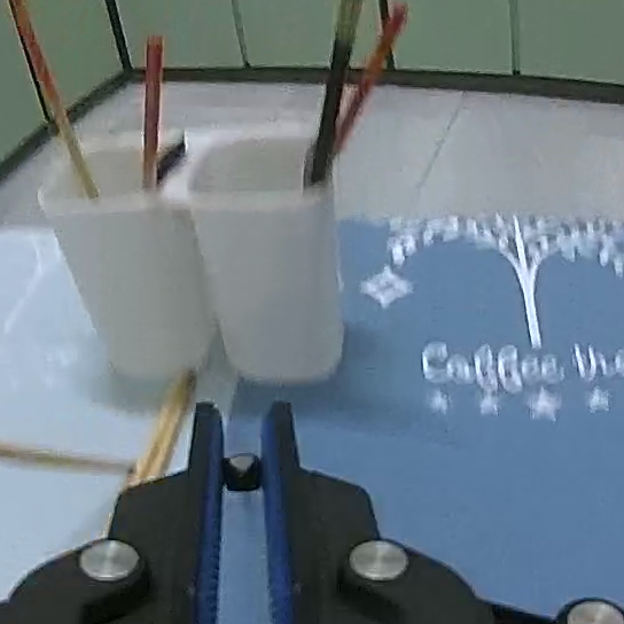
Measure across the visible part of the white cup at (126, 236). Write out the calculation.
Actual span ≈ 14.3 cm
Edge pixels: (85, 142), (185, 369)
Span in pixels = sqrt((185 - 85)^2 + (369 - 142)^2) = 248 px
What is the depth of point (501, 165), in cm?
152.8
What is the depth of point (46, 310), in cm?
48.3
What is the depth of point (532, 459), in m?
0.312
